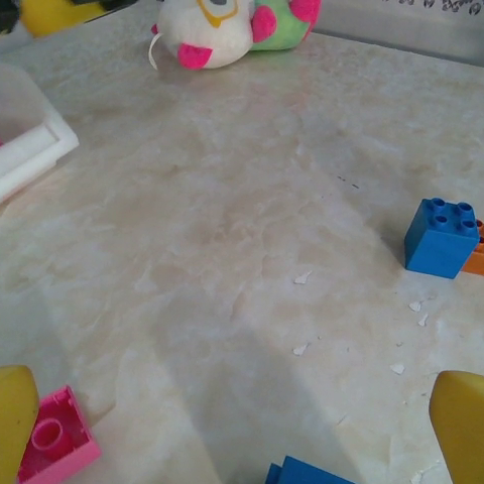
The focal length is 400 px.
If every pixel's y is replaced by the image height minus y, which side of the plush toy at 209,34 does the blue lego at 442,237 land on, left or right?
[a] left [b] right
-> b
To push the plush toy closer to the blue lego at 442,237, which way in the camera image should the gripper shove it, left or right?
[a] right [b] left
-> a
